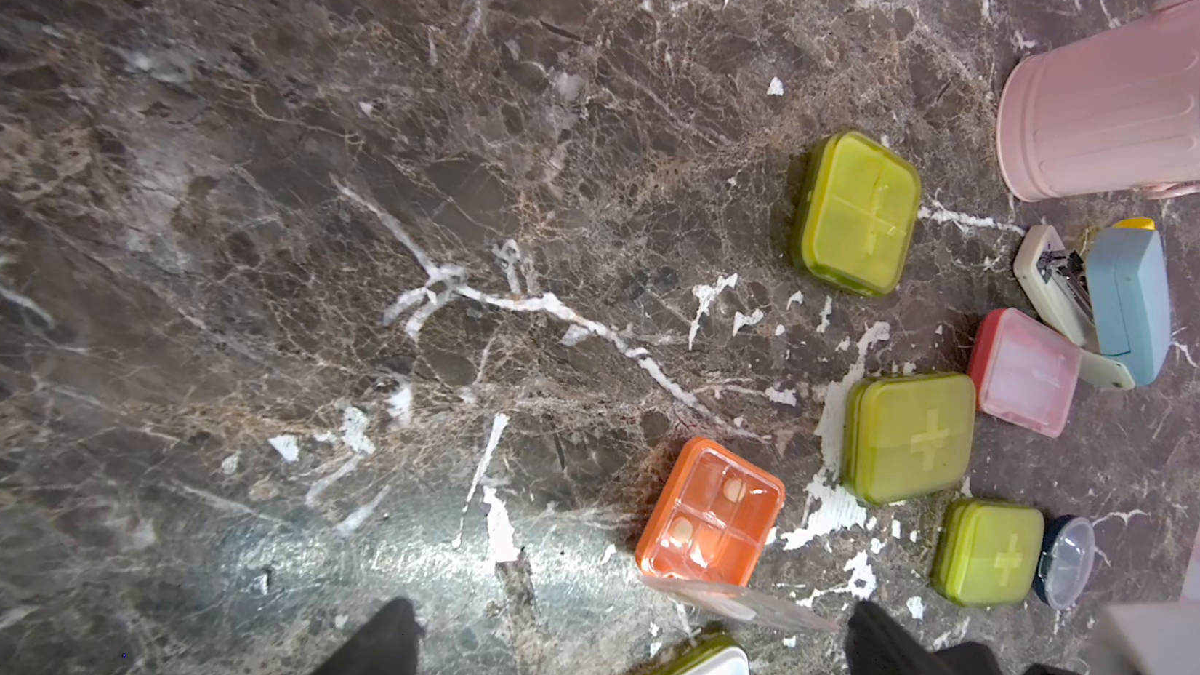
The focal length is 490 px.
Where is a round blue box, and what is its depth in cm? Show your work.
Pixel: (1065, 562)
Opposite edges: (1055, 609), (1076, 516)
Size in pixels = √((1076 − 1055)² + (609 − 516)²) = 95 px
Real size ≈ 7.4 cm
Distance from the camera = focal length × real size ÷ size in pixels = 490 × 7.4 ÷ 95 = 38.2 cm
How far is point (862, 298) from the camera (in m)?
0.291
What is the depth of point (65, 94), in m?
0.141
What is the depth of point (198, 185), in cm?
15.6
